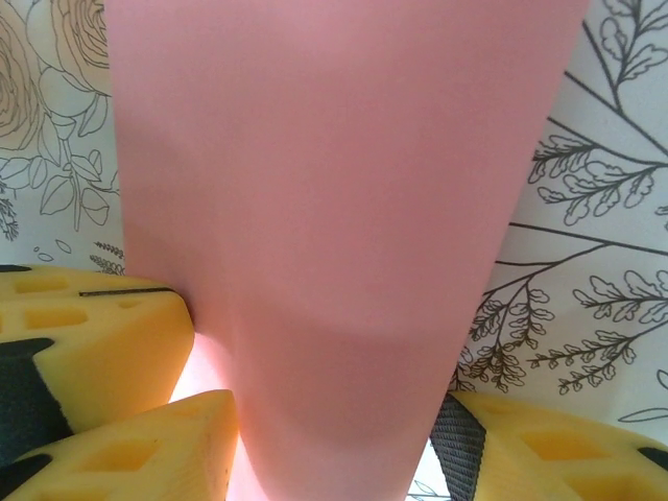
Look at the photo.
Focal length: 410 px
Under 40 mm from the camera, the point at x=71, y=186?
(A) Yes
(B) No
(B)
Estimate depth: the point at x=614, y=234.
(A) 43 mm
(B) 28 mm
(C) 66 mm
(C)
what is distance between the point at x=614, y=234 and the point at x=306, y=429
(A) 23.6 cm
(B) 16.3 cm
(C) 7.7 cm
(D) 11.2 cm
(C)
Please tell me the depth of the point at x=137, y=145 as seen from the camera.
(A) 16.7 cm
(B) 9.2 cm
(B)
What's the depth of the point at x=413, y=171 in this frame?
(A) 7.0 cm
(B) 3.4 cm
(A)
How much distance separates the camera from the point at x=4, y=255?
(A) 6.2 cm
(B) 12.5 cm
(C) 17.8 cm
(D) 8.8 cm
(B)
